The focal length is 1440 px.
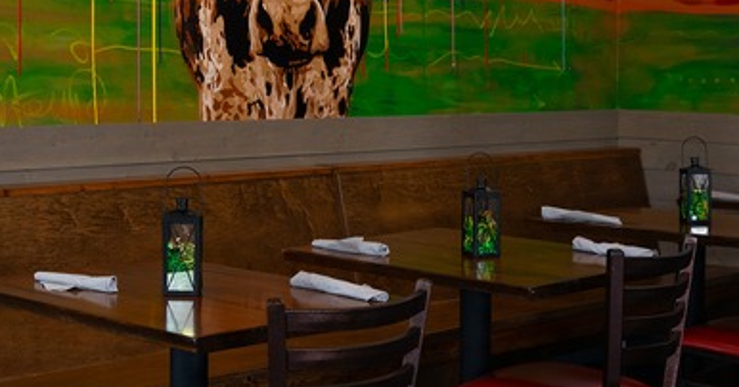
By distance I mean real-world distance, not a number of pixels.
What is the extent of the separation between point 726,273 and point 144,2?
2.89 m

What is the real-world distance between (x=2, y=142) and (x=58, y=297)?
1.10m

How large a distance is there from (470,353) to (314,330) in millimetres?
1281

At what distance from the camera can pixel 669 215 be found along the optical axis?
17.3 feet

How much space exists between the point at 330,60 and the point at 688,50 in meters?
2.01

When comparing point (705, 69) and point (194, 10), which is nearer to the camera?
point (194, 10)

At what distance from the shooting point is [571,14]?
667 cm

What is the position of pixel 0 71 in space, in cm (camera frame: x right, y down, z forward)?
(-112, -37, 434)

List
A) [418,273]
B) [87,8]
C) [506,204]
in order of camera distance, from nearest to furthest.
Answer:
[418,273] → [87,8] → [506,204]

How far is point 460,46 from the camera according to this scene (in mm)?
6080

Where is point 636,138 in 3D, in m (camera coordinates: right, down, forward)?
(1.25, -0.26, 6.85)

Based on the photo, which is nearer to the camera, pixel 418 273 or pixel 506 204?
pixel 418 273

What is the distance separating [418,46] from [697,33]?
59.5 inches

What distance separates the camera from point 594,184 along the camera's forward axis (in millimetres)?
6361

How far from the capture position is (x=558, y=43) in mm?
6598

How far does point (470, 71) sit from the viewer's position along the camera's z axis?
614 cm

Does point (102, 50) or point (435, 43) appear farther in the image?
point (435, 43)

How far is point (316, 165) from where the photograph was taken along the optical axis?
17.3 ft

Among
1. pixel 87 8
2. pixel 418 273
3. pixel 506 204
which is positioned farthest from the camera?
pixel 506 204

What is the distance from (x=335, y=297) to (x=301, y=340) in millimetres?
978

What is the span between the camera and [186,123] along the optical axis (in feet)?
15.9

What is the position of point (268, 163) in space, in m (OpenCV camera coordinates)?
(-0.36, -0.11, 5.14)

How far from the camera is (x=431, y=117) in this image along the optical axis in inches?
230
